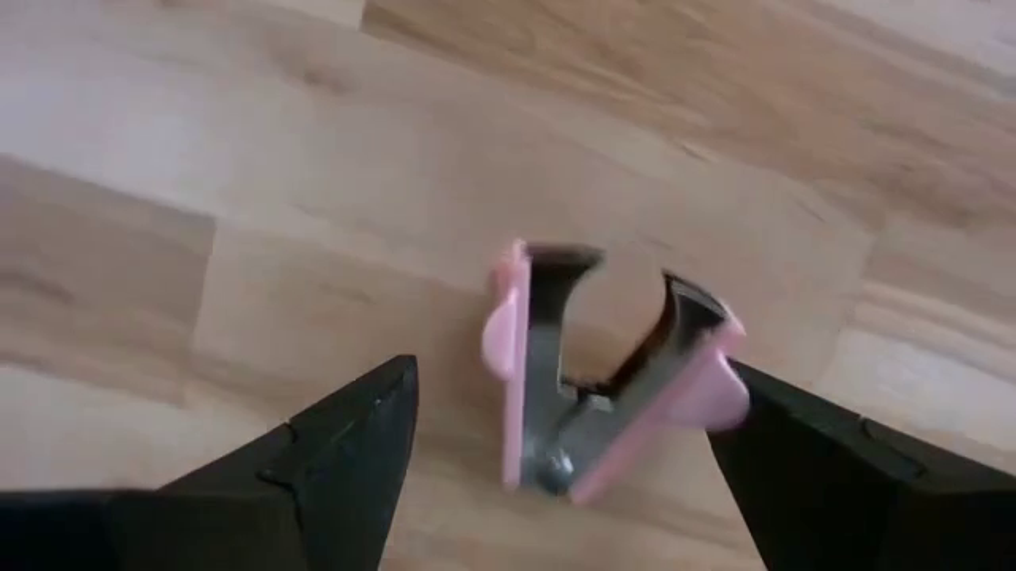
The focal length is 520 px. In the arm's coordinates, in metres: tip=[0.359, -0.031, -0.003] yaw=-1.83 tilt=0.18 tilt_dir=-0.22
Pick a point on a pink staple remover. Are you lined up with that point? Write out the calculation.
Pink staple remover: pixel (577, 427)
Spot straight below the gripper: (565, 376)
Gap right in the image ~ 0.002 m
Gap up in the image ~ -0.011 m
Image right, in the arm's axes = (cos(yaw), sin(yaw)) = (cos(-1.83), sin(-1.83)) = (-0.256, -0.967)
Image up, in the arm's axes = (-sin(yaw), cos(yaw)) = (0.967, -0.256)
Move = gap right * image right + gap up * image up = 0.002 * (-0.256, -0.967) + (-0.011) * (0.967, -0.256) = (-0.011, 0.001) m
Target = tip + move = (0.359, -0.031) + (-0.011, 0.001) = (0.348, -0.030) m
Length of the move = sqrt((-0.011)**2 + 0.001**2) = 0.011 m
Lined up (within 0.02 m)? 0.011 < 0.02, so yes
